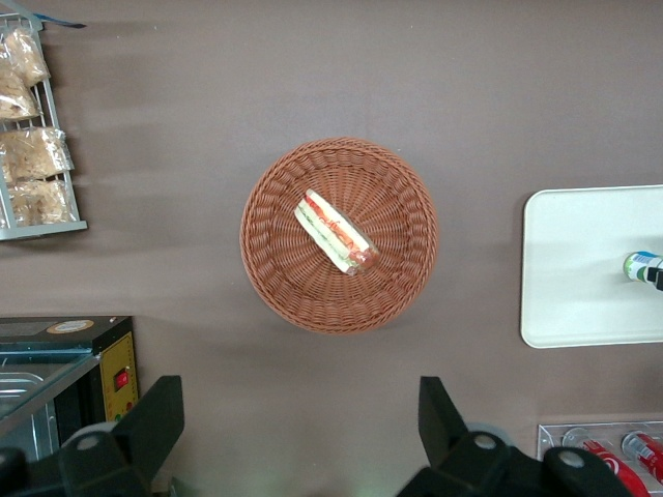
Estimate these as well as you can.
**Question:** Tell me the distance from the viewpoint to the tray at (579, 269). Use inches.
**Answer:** It's about 25.1 in away.

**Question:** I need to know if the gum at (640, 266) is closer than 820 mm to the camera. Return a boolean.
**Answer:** true

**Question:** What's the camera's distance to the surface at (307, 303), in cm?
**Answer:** I'd say 60.9 cm.

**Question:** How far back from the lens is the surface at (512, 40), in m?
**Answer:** 0.584 m or so.

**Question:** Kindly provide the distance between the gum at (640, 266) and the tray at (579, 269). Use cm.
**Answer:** approx 7.8 cm

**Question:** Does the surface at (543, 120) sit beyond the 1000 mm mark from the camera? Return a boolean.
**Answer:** false

